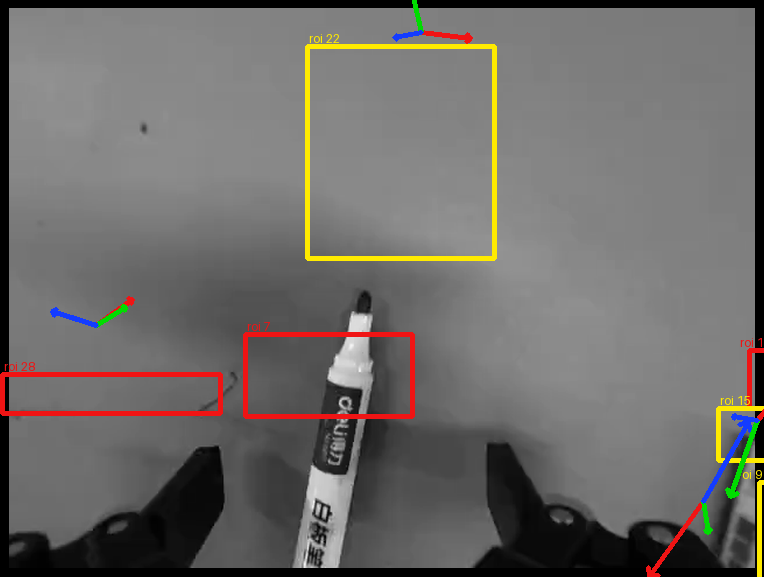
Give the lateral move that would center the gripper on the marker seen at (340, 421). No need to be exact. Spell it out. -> five millimetres left
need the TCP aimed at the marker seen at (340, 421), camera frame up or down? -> up
